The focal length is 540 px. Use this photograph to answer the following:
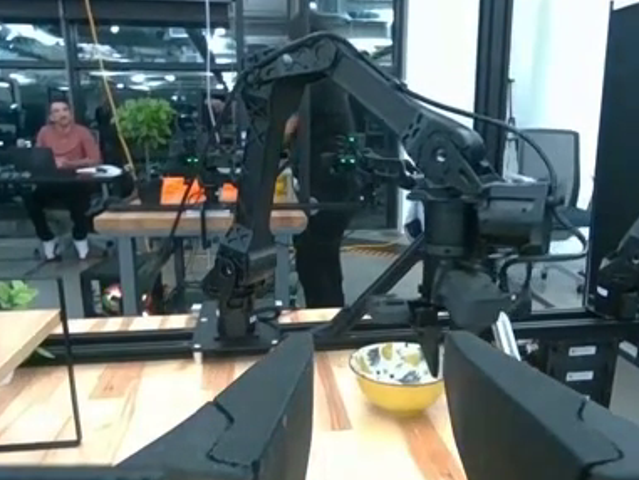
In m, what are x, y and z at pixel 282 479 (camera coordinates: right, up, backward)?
(-0.005, -0.032, -0.071)

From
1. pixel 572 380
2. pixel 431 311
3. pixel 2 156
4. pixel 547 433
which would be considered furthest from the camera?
pixel 2 156

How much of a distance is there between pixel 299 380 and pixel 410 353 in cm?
62.4

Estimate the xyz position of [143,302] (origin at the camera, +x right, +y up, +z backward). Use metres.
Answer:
(-0.778, -0.281, -2.417)

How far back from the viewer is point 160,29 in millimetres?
4501

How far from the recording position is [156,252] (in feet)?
8.49

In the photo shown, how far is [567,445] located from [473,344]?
0.119ft

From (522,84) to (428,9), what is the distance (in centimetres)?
110.7

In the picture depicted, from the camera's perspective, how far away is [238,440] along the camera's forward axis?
6.3 centimetres

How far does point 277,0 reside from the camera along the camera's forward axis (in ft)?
14.01

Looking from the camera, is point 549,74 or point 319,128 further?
point 549,74

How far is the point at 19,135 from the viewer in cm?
450.1

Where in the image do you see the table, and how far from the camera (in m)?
(187, 222), 2.138 m

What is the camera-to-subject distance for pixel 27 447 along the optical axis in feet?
1.88

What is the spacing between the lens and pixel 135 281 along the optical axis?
87.62 inches

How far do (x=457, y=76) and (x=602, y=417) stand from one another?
4.90m

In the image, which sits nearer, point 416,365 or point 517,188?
point 517,188

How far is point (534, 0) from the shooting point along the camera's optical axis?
13.212 ft
